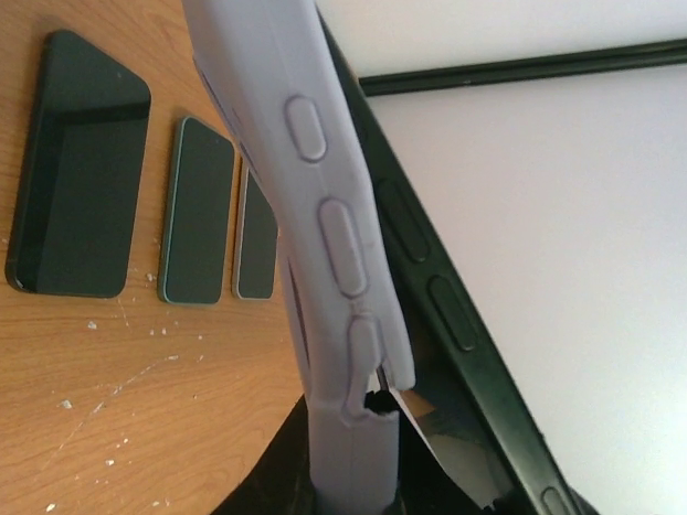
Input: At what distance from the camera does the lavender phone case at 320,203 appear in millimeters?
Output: 50 millimetres
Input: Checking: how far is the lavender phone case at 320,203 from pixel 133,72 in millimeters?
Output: 288 millimetres
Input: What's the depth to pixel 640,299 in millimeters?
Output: 680 millimetres
